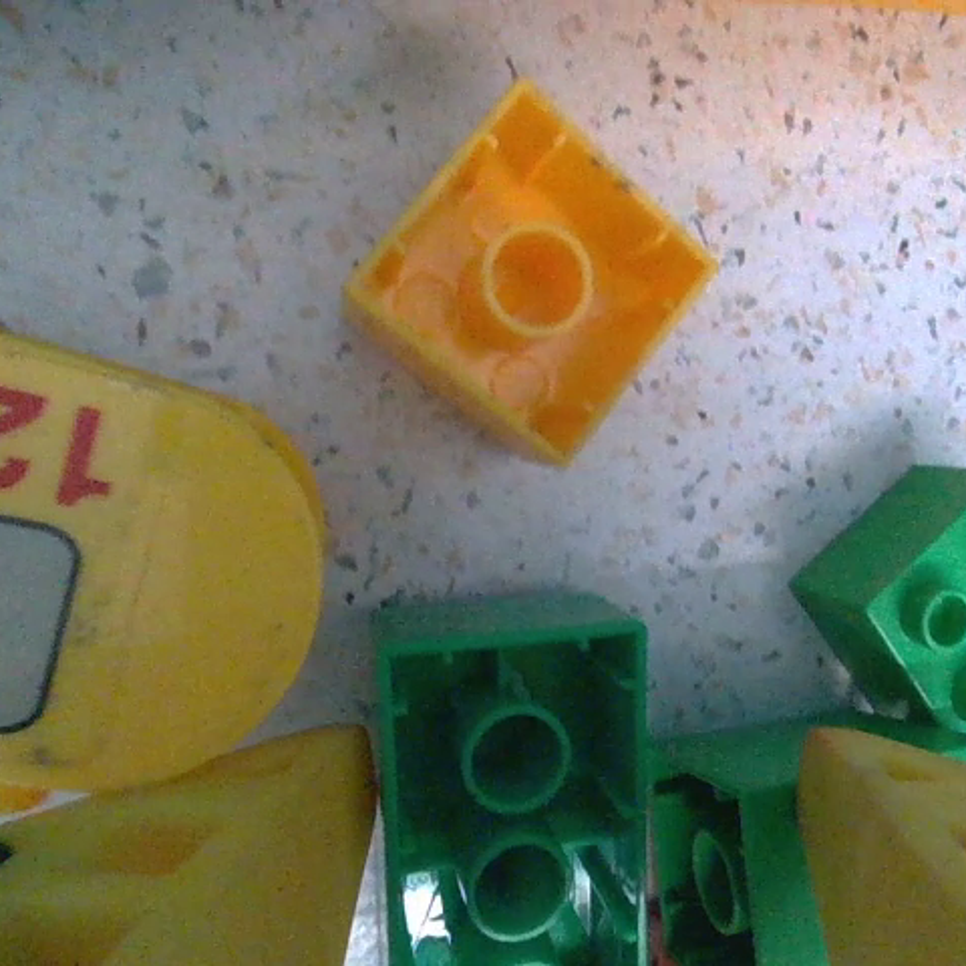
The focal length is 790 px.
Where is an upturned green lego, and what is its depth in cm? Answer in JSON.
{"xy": [514, 785], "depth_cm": 9.5}
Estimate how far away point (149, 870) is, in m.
0.069
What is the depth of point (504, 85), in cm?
10.8
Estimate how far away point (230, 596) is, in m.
0.073
